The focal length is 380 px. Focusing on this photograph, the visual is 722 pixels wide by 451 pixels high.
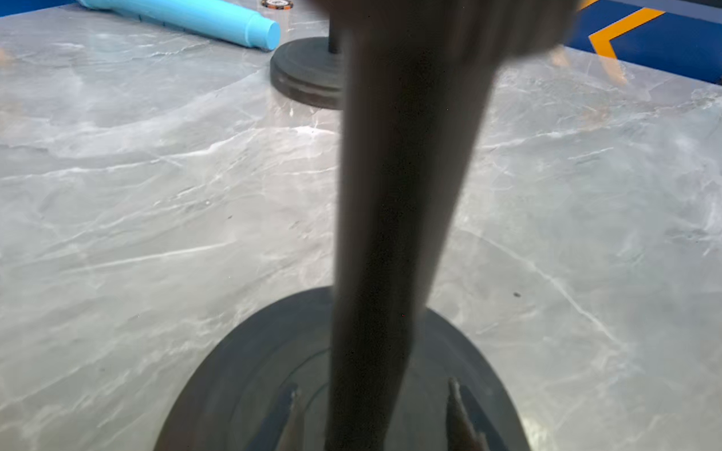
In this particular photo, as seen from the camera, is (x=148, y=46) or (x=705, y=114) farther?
(x=705, y=114)

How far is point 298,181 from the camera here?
0.746 feet

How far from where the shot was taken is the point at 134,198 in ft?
0.67

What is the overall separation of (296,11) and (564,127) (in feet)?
1.14

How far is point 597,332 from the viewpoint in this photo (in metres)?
0.17

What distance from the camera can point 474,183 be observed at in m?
0.24

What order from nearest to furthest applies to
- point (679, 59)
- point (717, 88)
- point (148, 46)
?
point (148, 46), point (717, 88), point (679, 59)

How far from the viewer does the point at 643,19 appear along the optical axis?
1.610 ft

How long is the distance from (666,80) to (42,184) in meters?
0.60

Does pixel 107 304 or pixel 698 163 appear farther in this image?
pixel 698 163

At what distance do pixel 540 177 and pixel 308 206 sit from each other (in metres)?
0.16

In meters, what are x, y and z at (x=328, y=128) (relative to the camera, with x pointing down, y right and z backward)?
(-0.066, -0.023, -0.273)

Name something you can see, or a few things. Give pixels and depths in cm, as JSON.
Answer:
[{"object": "bench", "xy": [78, 201], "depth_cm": 19.9}]

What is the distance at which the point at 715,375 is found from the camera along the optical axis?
0.16 metres

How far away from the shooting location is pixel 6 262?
0.17 m

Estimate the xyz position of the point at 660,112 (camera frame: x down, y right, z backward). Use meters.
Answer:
(-0.104, 0.295, -0.357)

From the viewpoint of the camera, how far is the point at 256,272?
0.18 m

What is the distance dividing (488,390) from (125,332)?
0.446 ft
